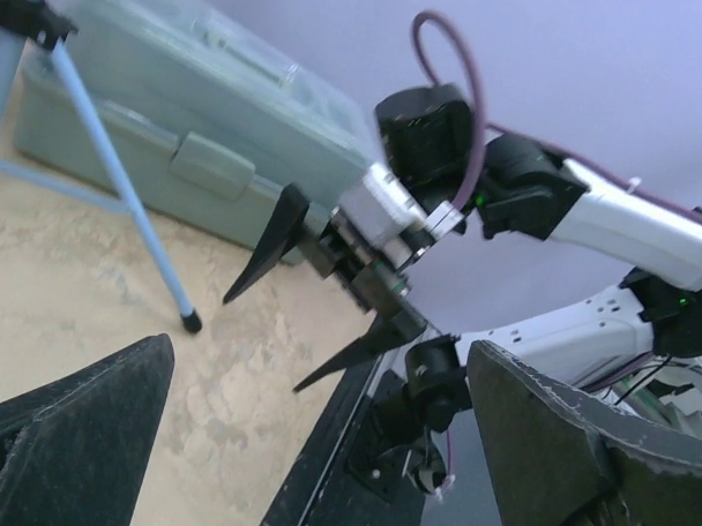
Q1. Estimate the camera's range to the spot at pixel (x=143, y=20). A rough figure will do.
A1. around 50 cm

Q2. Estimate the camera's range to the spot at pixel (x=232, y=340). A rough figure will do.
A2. around 58 cm

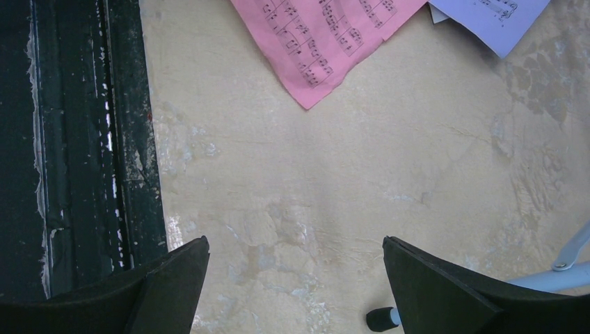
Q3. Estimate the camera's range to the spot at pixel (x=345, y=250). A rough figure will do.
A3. around 29 cm

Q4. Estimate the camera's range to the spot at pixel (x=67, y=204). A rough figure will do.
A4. around 28 cm

